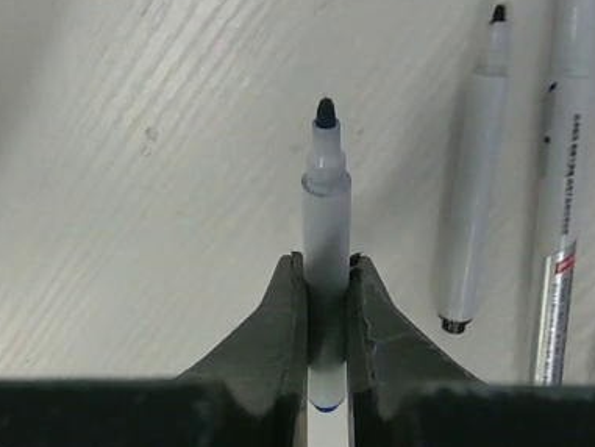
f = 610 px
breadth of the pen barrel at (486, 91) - 10 millimetres
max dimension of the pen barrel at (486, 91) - 68 millimetres
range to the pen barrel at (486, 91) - 148 millimetres
